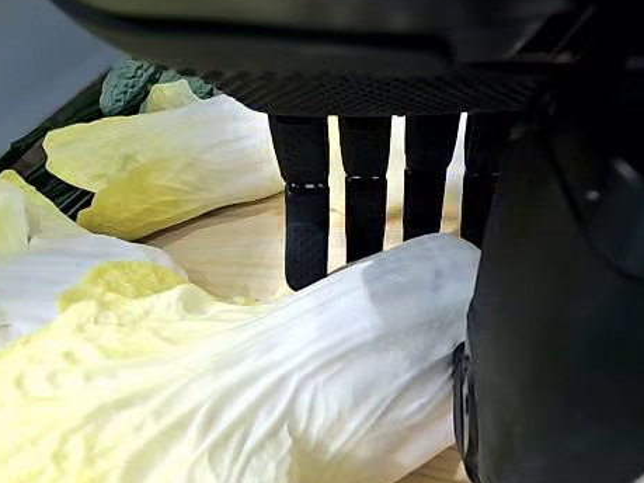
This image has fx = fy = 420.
camera-to-surface at (508, 471) distance (millimetres): 75
camera-to-surface at (219, 188) distance (millimetres): 327
camera-to-surface at (459, 72) distance (millimetres): 55
camera-to-surface at (526, 391) distance (millimetres): 61
camera-to-surface at (190, 214) distance (millimetres): 344
camera-to-surface at (354, 393) distance (millimetres): 98
the surface at (484, 294) depth estimate (millimetres): 66
